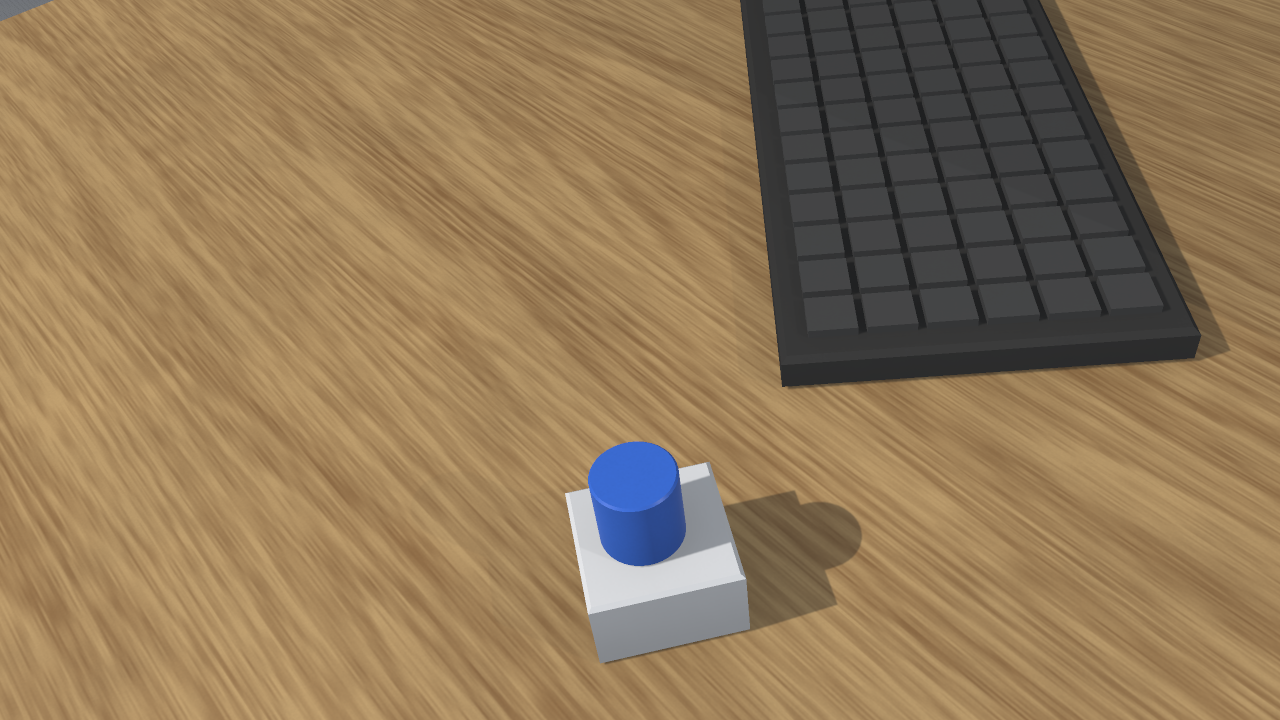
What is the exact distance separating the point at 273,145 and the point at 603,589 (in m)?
0.310

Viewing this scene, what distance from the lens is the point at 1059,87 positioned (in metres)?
0.464

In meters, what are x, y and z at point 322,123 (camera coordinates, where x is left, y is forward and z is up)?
(0.144, 0.537, 0.107)

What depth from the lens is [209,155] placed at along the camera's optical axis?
528 millimetres

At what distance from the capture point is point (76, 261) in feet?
1.579

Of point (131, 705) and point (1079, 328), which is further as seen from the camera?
point (1079, 328)

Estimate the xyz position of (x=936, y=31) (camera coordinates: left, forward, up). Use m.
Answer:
(-0.126, 0.504, 0.139)

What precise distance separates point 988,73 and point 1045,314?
0.140 metres

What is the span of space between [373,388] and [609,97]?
189mm

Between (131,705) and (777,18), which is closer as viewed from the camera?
(131,705)

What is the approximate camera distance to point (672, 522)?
30.5 centimetres

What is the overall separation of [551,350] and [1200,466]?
209 millimetres

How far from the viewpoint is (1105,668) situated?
30.5cm

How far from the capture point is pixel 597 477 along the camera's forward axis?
30.4cm

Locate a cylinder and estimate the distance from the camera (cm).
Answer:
(638,503), 29.6 cm

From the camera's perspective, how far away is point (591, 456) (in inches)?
14.80

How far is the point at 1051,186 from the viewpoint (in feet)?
1.380

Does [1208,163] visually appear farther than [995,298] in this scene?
Yes
